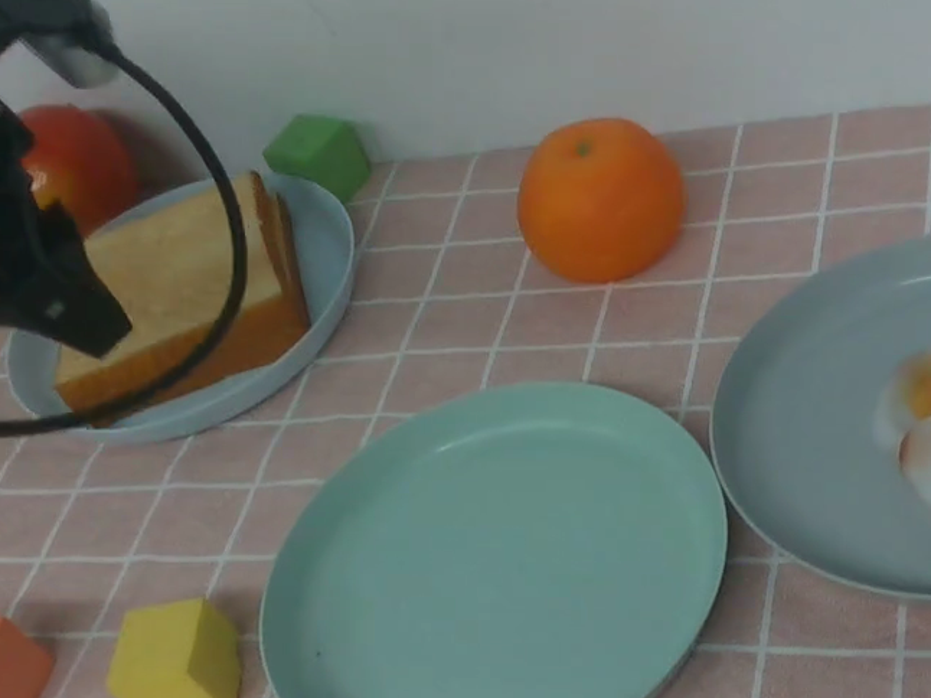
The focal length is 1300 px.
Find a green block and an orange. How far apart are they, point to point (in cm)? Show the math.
Green block: pixel (317, 152), depth ≈ 69.1 cm
Orange: pixel (600, 185), depth ≈ 56.7 cm
Gap in the image plane ≈ 15.7 cm
Depth gap = 69.1 − 56.7 = 12.4 cm
Distance = √(gap in the image plane² + depth gap²) = √(15.7² + 12.4²) = 20.0 cm
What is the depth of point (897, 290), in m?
0.554
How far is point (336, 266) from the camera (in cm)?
66.7
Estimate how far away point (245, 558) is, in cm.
56.3
